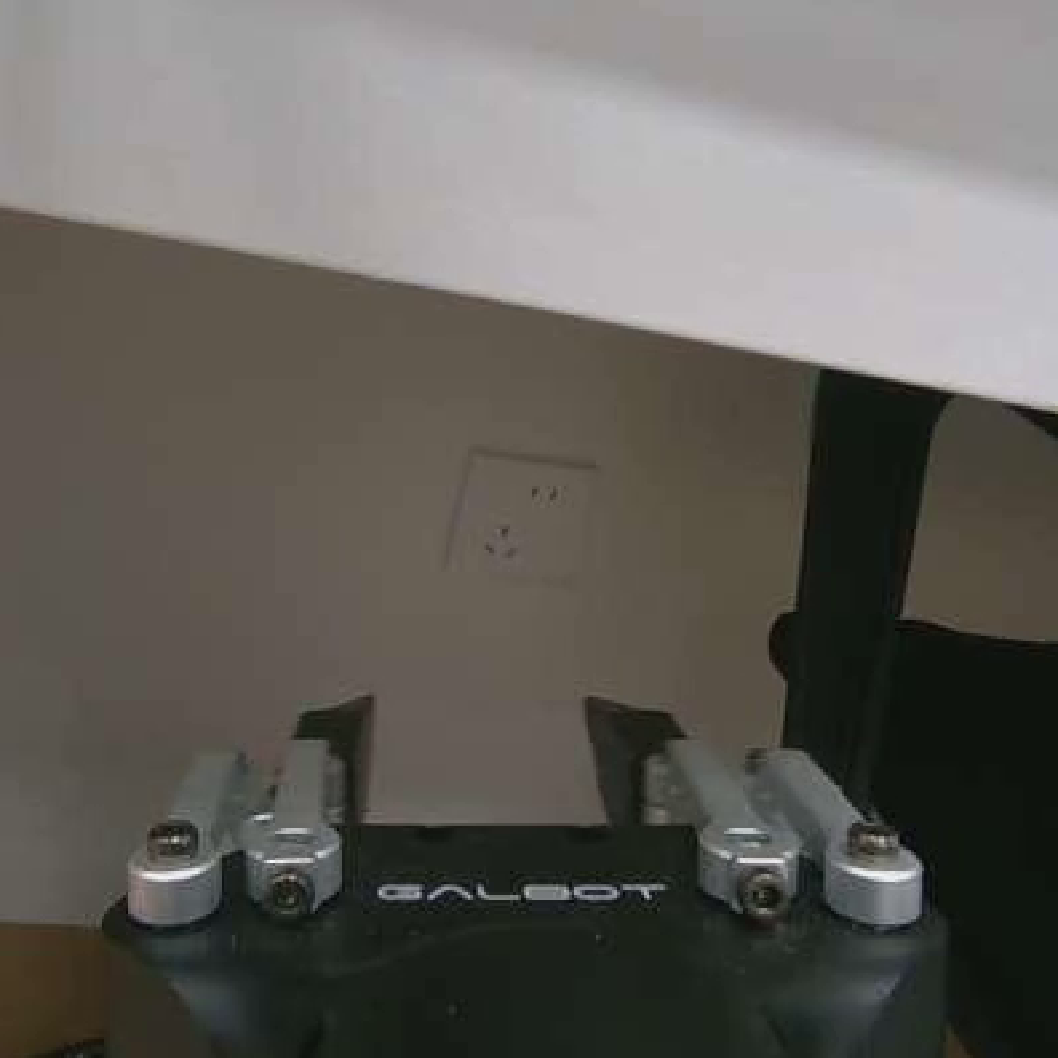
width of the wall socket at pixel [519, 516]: 3.5 in
